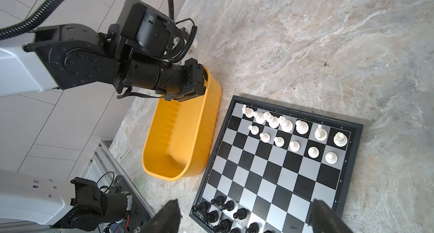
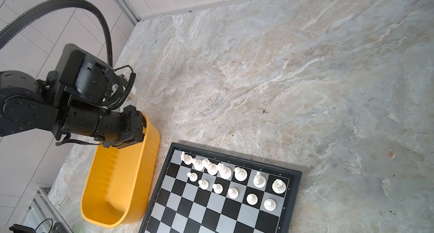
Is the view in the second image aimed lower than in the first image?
No.
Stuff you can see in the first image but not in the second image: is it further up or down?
Down.
